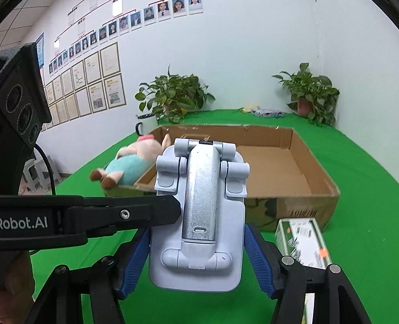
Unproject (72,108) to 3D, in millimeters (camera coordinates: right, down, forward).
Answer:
(-1520, -697, 1626)

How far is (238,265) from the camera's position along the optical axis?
10.1cm

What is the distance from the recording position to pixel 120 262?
0.068 metres

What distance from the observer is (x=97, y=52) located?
126.9 cm

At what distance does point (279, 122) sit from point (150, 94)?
2.976 ft

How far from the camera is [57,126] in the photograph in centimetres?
181.6

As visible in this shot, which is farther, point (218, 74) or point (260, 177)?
point (218, 74)

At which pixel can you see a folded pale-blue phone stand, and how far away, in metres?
[197, 209], 0.107 metres

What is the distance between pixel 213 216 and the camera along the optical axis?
0.106 metres

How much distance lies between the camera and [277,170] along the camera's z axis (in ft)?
1.339

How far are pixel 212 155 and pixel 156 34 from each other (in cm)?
148.8

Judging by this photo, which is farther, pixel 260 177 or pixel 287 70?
pixel 287 70

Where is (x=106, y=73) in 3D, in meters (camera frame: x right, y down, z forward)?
(-0.883, -0.881, 1.361)

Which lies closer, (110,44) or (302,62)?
(302,62)

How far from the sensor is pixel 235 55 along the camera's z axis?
3.555ft

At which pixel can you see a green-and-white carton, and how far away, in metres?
[305, 240], 0.184 metres

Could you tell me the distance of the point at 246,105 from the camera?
1240 millimetres

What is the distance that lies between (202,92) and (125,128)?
85.2cm

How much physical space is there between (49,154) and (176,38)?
2.646 metres
